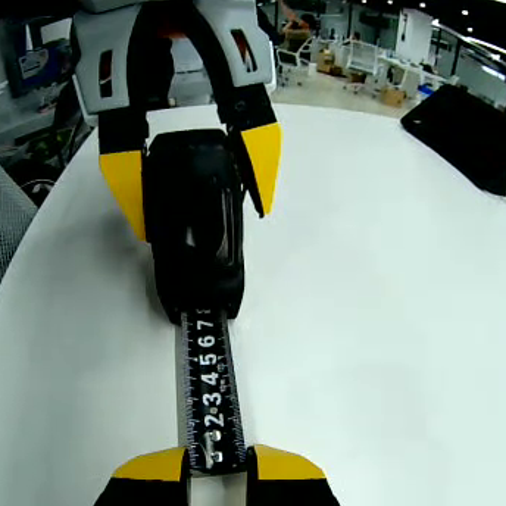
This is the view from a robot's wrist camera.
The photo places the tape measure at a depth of 12.3 cm.
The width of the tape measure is 2.3 cm.
